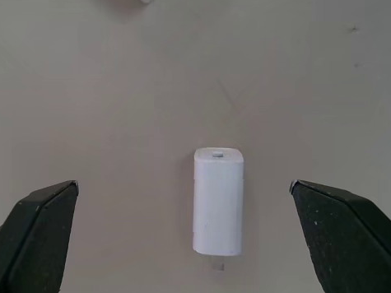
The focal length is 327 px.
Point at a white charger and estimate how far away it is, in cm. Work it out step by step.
Pixel: (219, 201)
Endpoints: (194, 201), (242, 202)
Size in the image = √((242 - 194)² + (202 - 201)²) = 48 px
True size ≈ 2.2 cm
Depth = focal length · true size / size in the image = 327 · 2.2 / 48 = 15.0 cm
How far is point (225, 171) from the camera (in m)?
0.147
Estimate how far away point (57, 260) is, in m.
0.082
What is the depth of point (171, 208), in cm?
17.7
